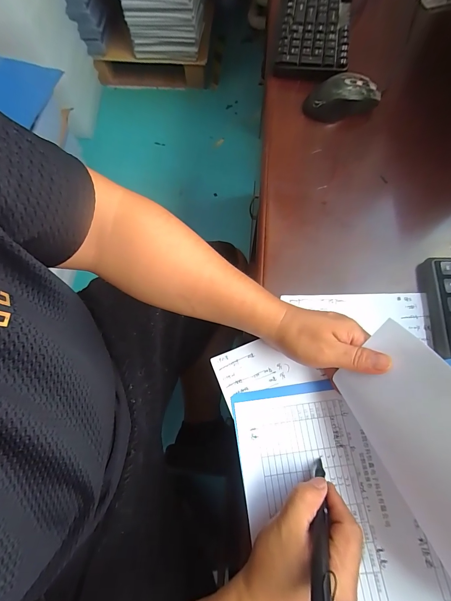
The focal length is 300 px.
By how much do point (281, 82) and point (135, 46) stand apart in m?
1.10

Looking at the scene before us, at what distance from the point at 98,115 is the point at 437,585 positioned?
71.17 inches

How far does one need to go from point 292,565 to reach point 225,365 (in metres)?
0.18

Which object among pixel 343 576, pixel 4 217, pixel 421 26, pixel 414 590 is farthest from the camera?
pixel 421 26

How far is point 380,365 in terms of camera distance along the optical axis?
260 millimetres

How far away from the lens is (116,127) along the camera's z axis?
141.6cm

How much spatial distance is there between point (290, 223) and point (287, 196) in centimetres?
4.7

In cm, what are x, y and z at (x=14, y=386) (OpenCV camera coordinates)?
(-15.9, 6.5, 22.2)

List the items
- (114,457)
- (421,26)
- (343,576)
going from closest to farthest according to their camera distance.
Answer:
(343,576), (114,457), (421,26)

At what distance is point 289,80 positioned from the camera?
0.48 meters

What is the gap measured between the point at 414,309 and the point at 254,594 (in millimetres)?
336

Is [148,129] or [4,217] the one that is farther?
[148,129]

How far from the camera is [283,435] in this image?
0.33 m

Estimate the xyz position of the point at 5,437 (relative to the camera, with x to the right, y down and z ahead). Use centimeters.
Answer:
(-15.7, 9.8, 21.0)

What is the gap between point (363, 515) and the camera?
0.30 metres

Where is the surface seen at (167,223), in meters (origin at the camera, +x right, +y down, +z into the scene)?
(-0.056, -0.074, 0.283)

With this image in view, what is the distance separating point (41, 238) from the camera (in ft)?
0.75

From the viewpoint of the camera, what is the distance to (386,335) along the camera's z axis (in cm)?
26.4

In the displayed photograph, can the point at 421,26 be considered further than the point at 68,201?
Yes

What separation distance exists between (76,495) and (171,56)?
1520 mm

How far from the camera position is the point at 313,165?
44.2 centimetres

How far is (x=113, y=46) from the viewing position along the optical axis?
121.1 cm
